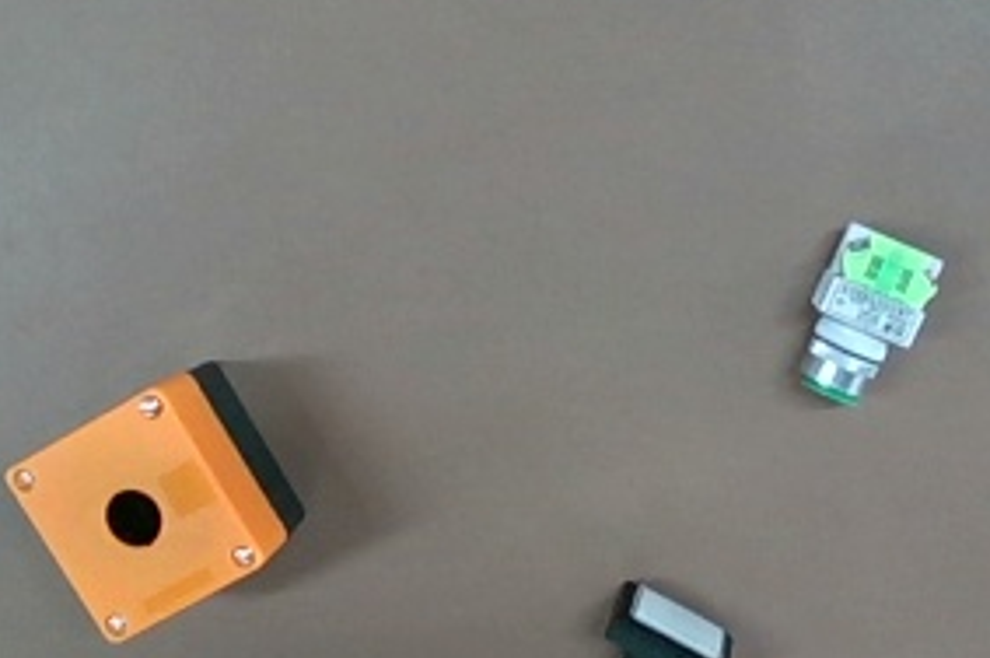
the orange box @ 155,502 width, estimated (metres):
0.090
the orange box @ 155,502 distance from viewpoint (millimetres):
503
